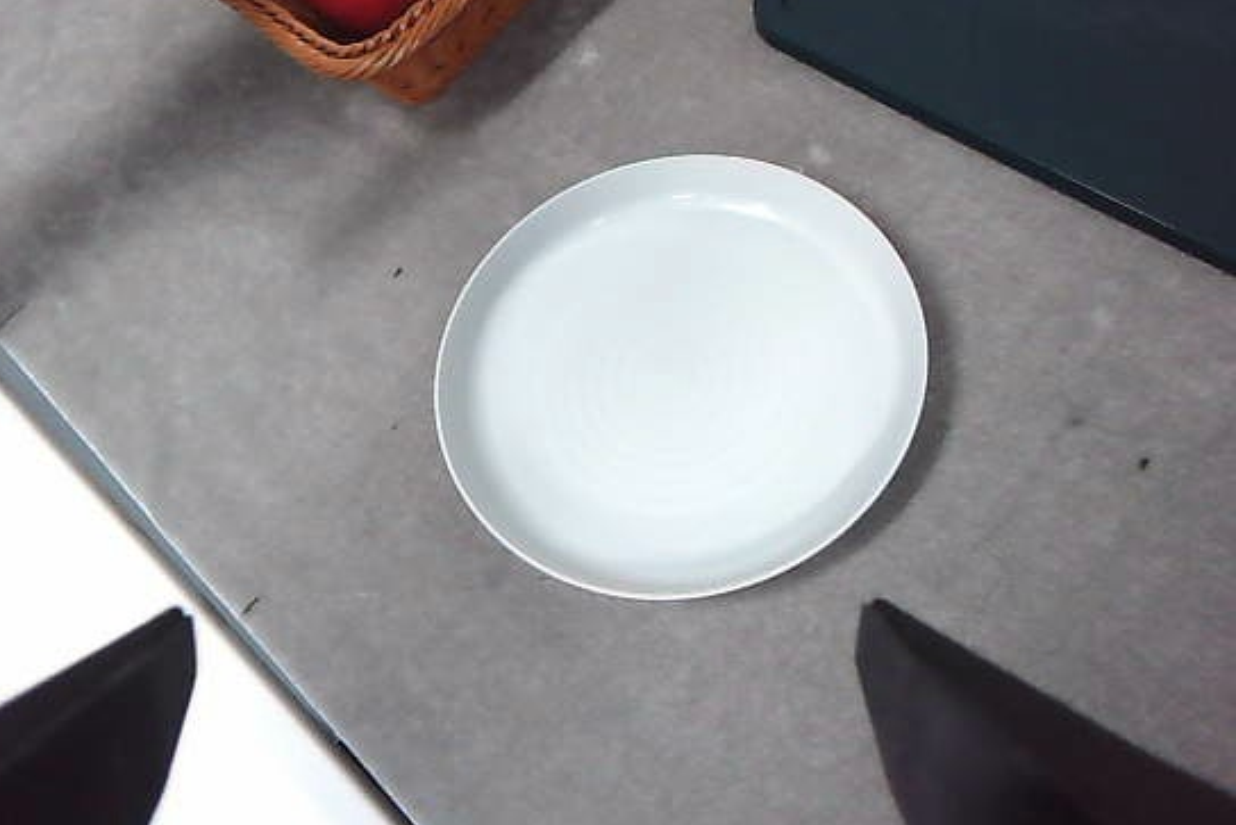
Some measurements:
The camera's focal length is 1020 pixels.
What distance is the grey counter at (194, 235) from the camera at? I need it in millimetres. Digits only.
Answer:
511
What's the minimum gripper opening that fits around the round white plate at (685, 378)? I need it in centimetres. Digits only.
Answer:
18.5
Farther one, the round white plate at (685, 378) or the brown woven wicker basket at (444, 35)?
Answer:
brown woven wicker basket
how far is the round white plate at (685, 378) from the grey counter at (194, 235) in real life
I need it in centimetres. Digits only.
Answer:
26.4
